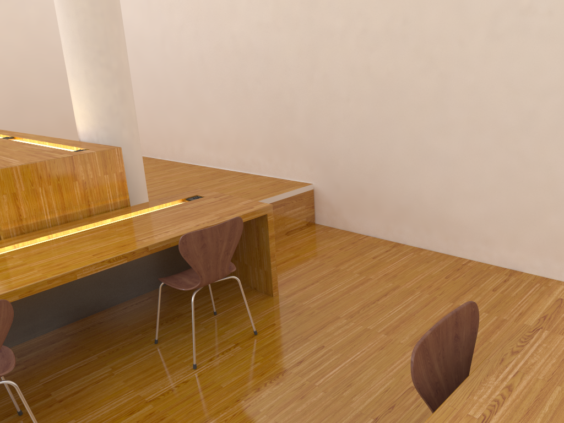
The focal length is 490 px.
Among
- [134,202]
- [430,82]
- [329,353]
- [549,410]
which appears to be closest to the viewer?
[549,410]

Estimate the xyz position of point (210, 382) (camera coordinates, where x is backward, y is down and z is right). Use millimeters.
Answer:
(-2308, 808, -337)

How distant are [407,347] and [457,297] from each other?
2.17ft

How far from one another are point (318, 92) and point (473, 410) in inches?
130

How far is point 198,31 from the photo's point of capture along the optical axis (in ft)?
16.5

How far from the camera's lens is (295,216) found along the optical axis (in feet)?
14.1

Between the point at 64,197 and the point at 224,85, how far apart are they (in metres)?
2.50

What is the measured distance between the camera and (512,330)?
4.84 feet

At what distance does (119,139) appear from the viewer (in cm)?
349

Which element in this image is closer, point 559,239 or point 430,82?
point 559,239

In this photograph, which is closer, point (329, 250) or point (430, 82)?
point (430, 82)

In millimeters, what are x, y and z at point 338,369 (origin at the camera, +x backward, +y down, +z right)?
(-2342, 759, 271)

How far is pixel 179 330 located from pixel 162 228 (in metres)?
0.61

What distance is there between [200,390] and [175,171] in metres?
3.43

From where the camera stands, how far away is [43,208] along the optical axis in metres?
2.78

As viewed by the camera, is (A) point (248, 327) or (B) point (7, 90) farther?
(B) point (7, 90)

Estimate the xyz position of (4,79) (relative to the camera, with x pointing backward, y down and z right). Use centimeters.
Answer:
(-576, -156, -328)

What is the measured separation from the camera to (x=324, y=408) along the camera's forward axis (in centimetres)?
209

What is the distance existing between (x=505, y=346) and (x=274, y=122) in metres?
3.46

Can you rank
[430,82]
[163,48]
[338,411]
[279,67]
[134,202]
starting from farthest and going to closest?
[163,48] → [279,67] → [134,202] → [430,82] → [338,411]

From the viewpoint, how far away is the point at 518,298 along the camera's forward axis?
2912 mm

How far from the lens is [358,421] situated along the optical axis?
2000 mm

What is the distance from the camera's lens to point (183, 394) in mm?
2238
